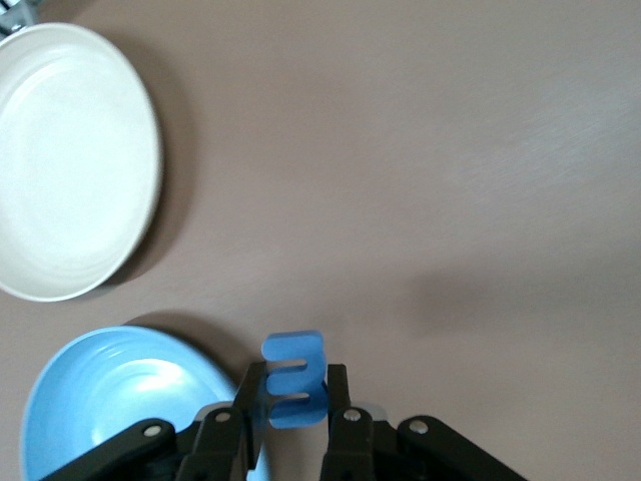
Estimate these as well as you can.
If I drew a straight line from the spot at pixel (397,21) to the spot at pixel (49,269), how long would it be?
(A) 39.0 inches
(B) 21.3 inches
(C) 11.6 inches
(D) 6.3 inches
(C)

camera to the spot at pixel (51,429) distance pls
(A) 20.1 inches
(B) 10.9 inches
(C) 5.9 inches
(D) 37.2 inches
(B)

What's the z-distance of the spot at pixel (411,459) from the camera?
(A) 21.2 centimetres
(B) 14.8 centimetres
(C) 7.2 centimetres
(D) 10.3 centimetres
(D)

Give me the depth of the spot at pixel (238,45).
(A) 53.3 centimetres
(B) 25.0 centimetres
(B)

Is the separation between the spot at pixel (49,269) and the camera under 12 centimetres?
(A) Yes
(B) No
(B)

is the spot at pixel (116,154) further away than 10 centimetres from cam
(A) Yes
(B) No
(A)

